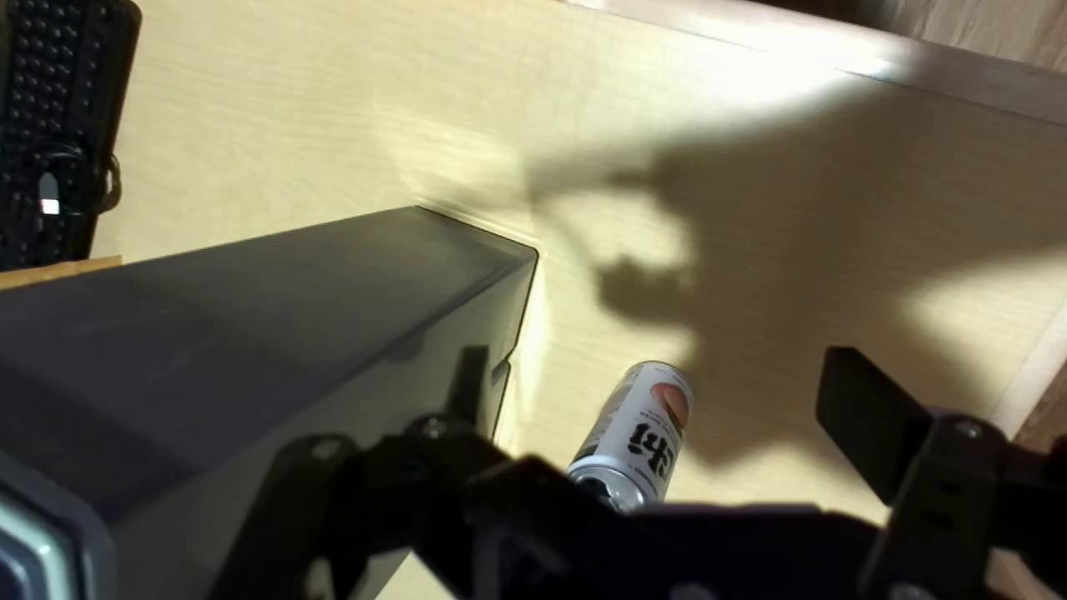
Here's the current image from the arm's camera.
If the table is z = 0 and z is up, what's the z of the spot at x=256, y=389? about 27.7cm
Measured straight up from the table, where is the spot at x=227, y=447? about 30.6cm
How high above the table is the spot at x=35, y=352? about 31.0cm
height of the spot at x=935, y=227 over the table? about 0.0cm
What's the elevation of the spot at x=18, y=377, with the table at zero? about 32.1cm
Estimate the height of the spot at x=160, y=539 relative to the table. about 33.1cm
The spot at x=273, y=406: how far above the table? about 28.1cm
